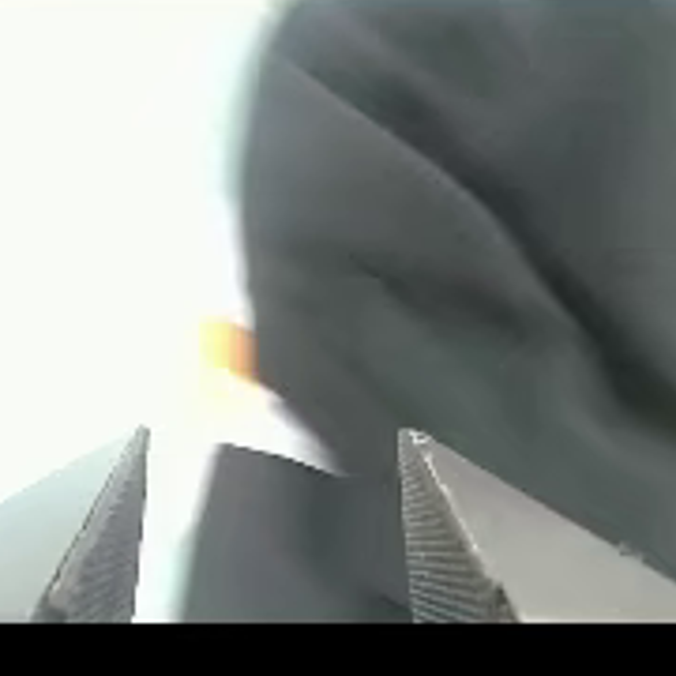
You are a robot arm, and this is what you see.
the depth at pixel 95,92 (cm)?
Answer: around 27.7 centimeters
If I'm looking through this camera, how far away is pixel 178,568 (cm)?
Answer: around 31.5 centimeters
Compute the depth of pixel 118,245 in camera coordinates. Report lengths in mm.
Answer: around 290 millimeters
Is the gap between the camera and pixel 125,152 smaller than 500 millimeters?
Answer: yes
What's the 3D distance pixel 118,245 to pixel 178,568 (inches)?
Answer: around 4.5 inches
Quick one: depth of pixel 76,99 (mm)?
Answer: around 276 millimeters
